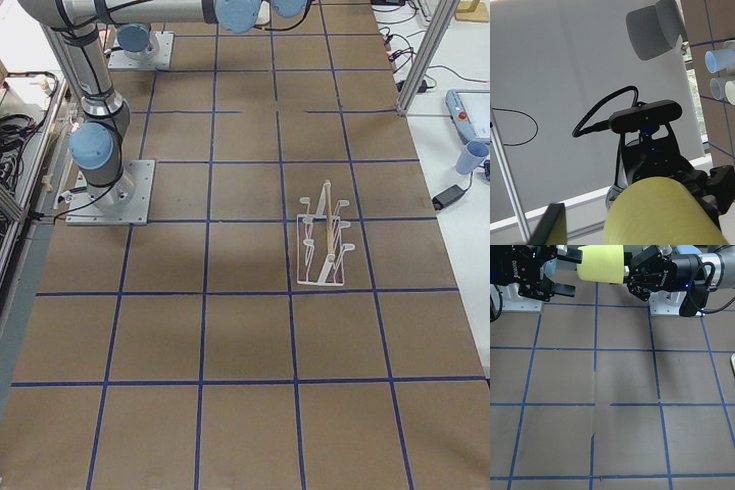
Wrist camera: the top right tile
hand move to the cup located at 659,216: Right 3 mm; down 18 mm; forward 29 mm
